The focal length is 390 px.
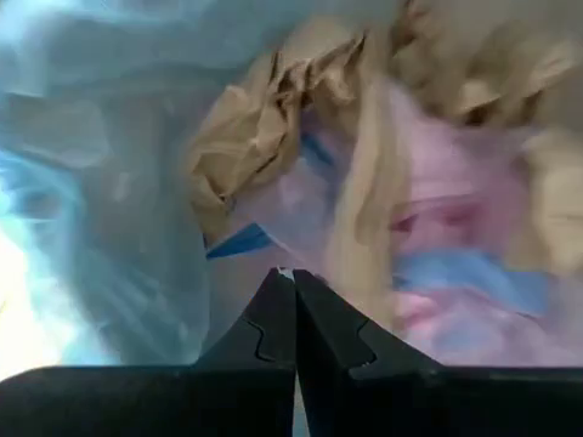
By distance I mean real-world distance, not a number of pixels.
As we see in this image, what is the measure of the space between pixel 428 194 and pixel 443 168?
1.2 centimetres

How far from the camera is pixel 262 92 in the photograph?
0.168 metres

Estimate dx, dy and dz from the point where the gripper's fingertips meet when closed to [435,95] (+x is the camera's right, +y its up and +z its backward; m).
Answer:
(0.058, 0.071, -0.058)

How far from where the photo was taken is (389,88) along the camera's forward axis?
0.549 feet

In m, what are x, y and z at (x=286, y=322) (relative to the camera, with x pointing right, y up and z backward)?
(-0.001, -0.019, -0.074)

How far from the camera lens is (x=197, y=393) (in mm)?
33

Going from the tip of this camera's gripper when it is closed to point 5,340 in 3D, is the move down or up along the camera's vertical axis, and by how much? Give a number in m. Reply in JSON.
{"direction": "down", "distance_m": 0.086}

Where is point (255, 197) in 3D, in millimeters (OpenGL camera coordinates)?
(-18, 10, -189)

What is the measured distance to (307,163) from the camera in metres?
0.187

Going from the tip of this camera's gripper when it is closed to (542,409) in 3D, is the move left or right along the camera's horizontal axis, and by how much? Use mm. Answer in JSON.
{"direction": "right", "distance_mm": 22}

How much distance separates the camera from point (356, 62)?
0.168 meters

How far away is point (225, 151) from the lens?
17.2cm

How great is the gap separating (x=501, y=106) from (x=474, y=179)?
0.030 metres

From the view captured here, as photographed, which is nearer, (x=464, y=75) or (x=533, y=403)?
(x=533, y=403)

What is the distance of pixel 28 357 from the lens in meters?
0.320

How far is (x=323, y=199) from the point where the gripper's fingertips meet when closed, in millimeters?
83

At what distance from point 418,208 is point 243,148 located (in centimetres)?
7.9

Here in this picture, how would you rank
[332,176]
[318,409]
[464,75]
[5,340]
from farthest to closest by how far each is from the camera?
[5,340] → [332,176] → [464,75] → [318,409]

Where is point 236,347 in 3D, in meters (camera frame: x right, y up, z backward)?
(-0.009, -0.021, -0.062)

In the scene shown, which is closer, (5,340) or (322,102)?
(322,102)

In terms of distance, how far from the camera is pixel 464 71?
164mm

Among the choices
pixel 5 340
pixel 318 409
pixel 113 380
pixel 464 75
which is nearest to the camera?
pixel 113 380

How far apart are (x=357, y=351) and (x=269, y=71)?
136mm

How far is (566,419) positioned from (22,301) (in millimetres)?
382

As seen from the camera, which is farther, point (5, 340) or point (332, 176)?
point (5, 340)

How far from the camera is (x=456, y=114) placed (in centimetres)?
16.6

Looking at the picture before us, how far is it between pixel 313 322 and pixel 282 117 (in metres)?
0.115
